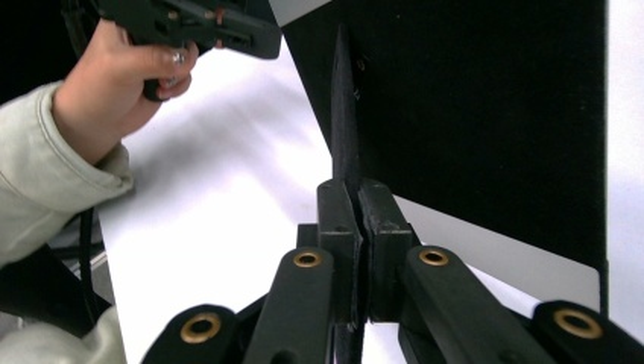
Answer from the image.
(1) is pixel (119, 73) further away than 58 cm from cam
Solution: No.
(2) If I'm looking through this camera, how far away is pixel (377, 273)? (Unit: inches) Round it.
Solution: 3 in.
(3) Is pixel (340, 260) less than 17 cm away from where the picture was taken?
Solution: Yes.
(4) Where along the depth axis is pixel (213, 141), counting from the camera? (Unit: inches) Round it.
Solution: 14 in.
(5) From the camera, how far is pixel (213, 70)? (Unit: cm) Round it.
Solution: 44 cm.
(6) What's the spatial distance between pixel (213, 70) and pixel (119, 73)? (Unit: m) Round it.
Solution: 0.21 m.
